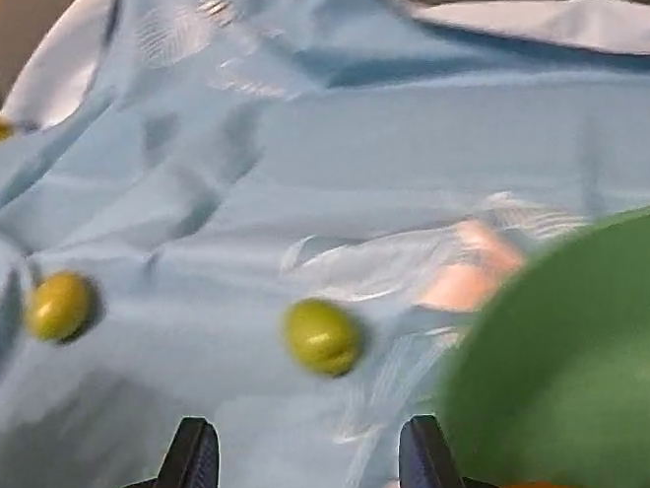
- the green fruit seen at (323, 338) aperture needed: 39 mm.
- the green fruit seen at (323, 338) depth value: 275 mm.
